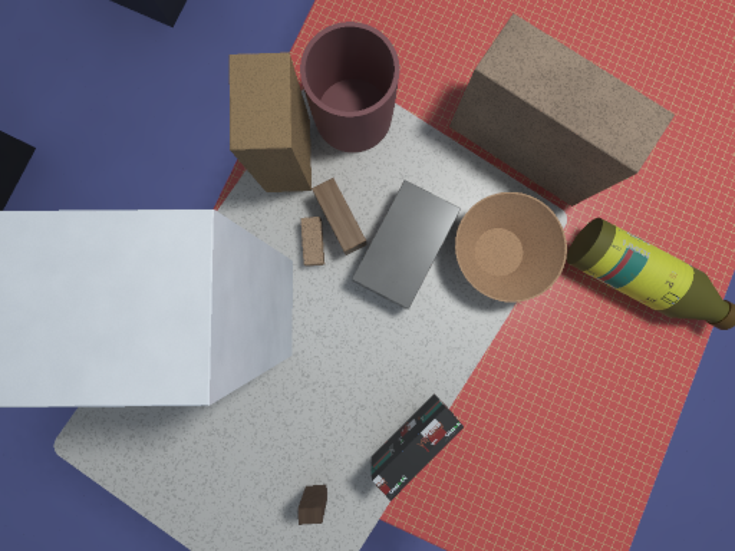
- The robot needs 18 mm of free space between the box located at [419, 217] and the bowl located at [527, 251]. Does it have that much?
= no
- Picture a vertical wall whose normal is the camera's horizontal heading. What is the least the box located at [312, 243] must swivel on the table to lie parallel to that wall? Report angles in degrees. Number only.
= 85
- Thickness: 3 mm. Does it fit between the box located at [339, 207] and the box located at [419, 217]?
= yes
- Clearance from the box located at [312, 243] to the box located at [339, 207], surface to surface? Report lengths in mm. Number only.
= 6
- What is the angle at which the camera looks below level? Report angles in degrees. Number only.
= 85
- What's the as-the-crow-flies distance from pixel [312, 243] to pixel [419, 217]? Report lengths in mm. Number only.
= 121
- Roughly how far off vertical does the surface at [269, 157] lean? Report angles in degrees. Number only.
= 0
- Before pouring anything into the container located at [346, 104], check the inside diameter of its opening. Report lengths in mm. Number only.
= 85
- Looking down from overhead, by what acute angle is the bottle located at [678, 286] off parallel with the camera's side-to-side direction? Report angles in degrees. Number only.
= 29
